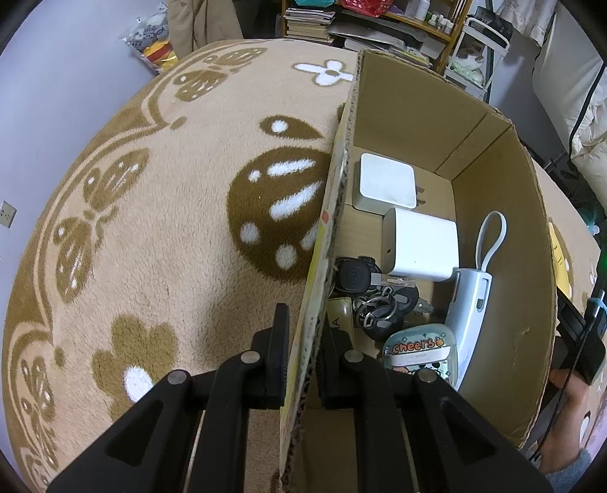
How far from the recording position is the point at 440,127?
6.30 inches

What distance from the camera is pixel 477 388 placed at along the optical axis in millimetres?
117

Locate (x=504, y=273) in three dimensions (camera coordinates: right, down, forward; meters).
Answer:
(0.146, 0.019, 0.127)

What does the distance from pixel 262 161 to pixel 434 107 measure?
15.7 cm

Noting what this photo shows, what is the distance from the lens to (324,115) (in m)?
0.231

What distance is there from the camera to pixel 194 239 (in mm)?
178

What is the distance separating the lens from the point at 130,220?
0.181 m

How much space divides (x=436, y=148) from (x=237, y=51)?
0.374m

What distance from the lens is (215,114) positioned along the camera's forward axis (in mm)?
229

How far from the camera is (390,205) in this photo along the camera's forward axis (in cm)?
17.7

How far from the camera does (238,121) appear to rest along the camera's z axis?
8.82 inches

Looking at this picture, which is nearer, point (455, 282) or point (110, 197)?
point (455, 282)

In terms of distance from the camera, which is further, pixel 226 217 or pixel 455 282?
pixel 226 217

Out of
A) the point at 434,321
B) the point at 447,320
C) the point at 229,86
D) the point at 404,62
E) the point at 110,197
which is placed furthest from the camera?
the point at 229,86

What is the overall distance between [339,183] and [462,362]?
0.157 meters

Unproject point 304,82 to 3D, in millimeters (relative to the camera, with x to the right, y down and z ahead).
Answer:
(2, -210, 255)

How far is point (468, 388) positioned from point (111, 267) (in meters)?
0.318

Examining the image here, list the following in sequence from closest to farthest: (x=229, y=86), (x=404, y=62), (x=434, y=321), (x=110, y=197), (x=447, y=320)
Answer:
(x=404, y=62) < (x=447, y=320) < (x=434, y=321) < (x=110, y=197) < (x=229, y=86)

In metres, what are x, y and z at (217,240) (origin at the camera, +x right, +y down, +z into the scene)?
(-0.067, -0.005, 0.179)

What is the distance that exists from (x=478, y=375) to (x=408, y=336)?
0.240ft

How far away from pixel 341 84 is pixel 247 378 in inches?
12.79

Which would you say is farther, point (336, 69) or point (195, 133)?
point (336, 69)

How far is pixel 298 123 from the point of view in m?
0.224
